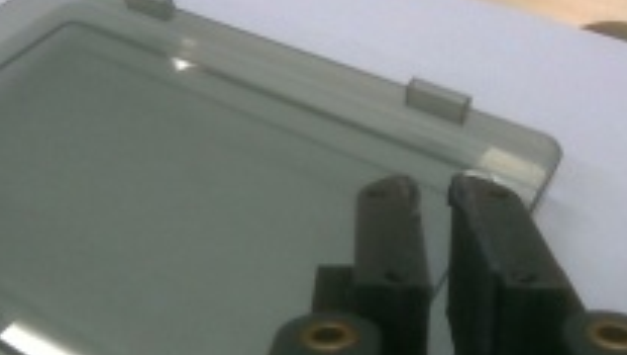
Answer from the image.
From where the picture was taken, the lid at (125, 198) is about 0.214 m away.
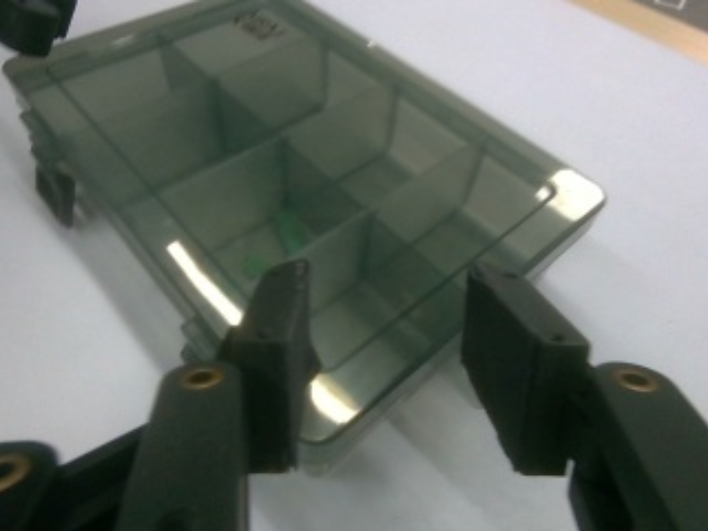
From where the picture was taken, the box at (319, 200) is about 0.181 m away.
